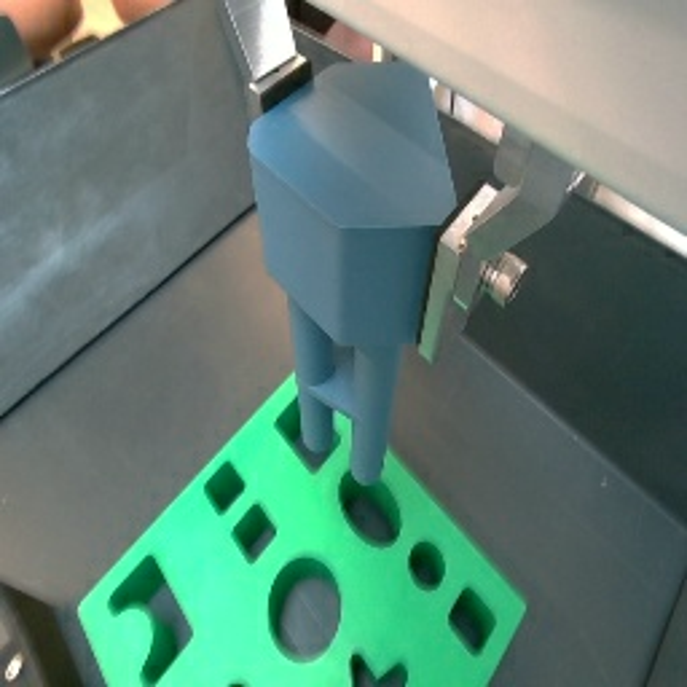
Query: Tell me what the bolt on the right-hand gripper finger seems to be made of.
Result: Metal
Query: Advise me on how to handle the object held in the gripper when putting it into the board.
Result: Keep it upright and align its prongs with matching holes
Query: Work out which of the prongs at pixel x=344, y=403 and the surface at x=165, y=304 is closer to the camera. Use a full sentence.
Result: Between the prongs at pixel x=344, y=403 and the surface at x=165, y=304, the one that comes first in depth is the prongs at pixel x=344, y=403.
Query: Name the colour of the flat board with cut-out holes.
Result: Green
